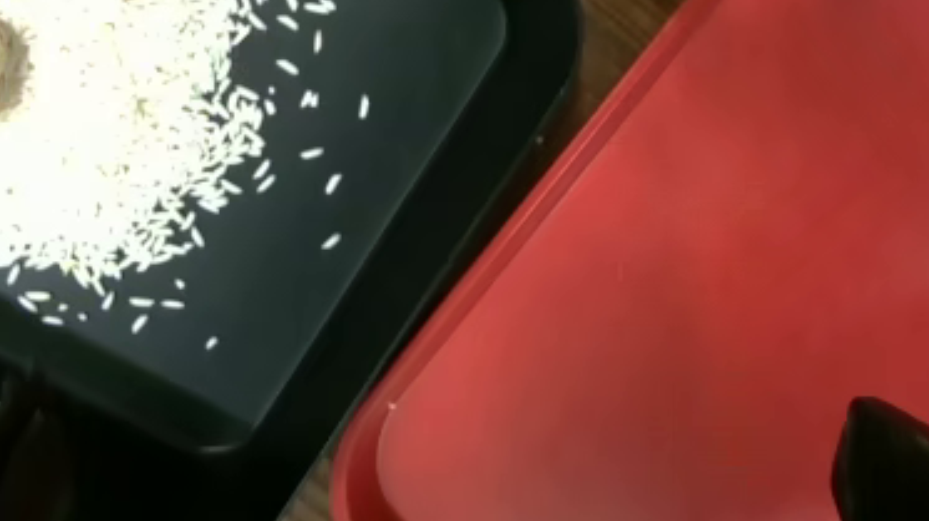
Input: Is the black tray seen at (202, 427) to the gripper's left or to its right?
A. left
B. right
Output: A
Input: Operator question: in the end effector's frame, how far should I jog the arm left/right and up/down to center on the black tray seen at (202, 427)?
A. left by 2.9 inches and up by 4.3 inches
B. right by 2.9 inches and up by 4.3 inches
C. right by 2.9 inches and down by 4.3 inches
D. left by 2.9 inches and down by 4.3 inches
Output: D
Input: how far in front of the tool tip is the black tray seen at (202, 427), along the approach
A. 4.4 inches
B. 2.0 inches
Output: A
